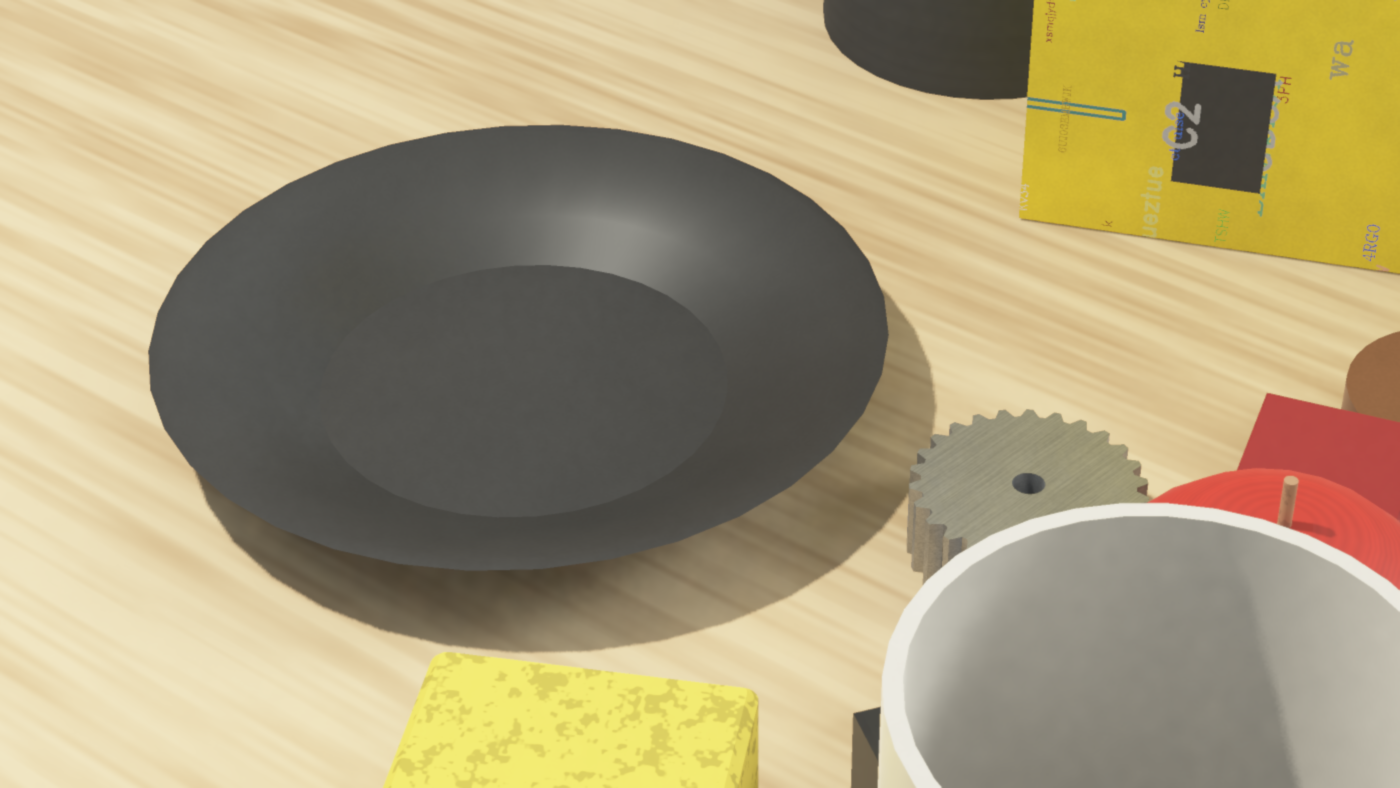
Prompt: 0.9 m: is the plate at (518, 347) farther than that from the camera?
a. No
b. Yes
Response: a

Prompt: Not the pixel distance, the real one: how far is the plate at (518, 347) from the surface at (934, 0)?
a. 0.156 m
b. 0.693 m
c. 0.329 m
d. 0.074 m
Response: a

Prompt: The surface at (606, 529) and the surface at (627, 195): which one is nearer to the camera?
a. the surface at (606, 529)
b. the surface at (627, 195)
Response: a

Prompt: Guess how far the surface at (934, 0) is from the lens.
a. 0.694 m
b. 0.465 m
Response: a

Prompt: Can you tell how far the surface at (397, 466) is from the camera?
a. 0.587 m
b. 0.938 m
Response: a

